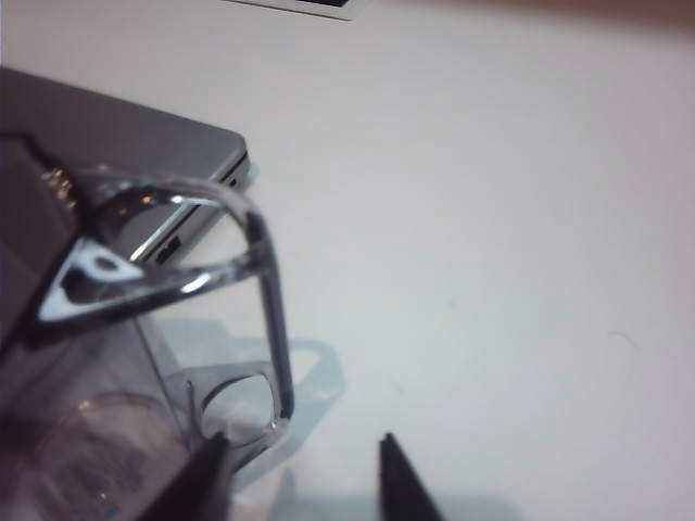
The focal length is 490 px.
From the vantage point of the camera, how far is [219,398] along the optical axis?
16.8 cm

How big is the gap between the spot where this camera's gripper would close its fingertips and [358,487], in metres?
0.062

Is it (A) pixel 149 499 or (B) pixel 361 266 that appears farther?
(B) pixel 361 266

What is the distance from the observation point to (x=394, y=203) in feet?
0.739

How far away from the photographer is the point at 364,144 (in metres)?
0.253

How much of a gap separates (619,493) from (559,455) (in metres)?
0.018

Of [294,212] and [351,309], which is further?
[294,212]

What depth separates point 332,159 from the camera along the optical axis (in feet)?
0.810

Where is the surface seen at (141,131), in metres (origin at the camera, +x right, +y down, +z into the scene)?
(-0.100, -0.060, 0.233)

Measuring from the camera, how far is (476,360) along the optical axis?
0.173 metres

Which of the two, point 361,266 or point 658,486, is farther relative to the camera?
point 361,266

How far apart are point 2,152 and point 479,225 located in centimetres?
21.8

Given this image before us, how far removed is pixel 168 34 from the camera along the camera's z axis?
1.109ft

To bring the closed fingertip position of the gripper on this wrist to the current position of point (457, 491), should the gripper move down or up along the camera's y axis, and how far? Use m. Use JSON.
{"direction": "down", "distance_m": 0.032}

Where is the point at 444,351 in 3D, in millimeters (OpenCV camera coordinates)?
(32, 33, 176)

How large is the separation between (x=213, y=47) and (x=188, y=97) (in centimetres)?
5.7

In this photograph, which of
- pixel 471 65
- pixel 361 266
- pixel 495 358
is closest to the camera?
pixel 495 358

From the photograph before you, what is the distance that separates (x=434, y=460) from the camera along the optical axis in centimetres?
15.3

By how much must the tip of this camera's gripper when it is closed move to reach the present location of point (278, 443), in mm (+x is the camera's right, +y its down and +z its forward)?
(-15, 22, 62)

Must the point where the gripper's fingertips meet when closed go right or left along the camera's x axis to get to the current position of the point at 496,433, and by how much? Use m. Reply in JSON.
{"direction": "right", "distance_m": 0.054}

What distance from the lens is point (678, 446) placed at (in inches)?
6.01

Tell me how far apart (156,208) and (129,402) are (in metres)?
0.077

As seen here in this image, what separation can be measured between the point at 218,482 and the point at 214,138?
173 mm

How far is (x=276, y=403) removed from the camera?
0.166 m

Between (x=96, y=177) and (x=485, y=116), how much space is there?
7.57 inches

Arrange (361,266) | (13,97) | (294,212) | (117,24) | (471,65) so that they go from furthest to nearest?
(117,24)
(471,65)
(13,97)
(294,212)
(361,266)

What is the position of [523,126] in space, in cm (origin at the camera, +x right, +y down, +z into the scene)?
(8.8, -6.9, 25.7)
